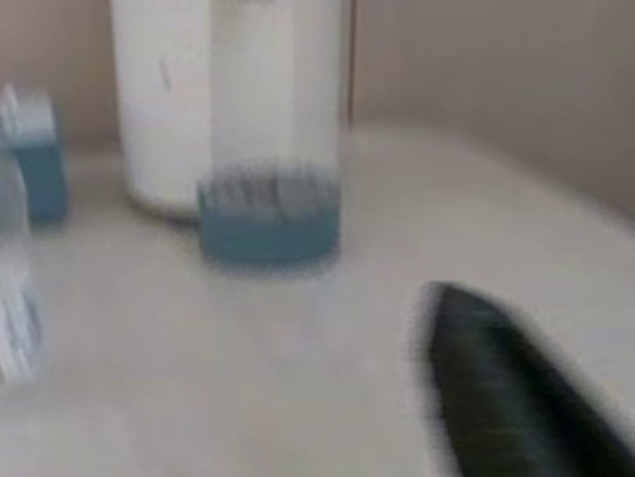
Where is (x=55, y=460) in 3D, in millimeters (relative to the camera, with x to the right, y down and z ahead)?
(-149, 126, 559)

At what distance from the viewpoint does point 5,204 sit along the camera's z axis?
1.982 feet

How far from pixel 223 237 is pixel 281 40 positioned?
7.20 inches

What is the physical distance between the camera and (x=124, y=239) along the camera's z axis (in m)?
0.880

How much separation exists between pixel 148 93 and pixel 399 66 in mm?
353

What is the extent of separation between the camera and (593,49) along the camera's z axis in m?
1.268

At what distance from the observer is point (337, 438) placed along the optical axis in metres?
0.596

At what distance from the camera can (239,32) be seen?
0.893 metres

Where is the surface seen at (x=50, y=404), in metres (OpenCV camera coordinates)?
(-0.167, 0.103, 0.618)

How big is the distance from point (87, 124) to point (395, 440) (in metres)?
0.668

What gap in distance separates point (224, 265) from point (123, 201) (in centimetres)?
19.0

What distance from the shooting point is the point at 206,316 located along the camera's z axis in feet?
2.428

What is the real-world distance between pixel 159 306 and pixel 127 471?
8.55 inches

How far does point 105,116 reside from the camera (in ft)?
3.762

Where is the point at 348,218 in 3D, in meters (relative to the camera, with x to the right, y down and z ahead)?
(0.022, -0.015, 0.930)

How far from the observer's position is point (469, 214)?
3.105ft

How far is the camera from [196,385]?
647 mm
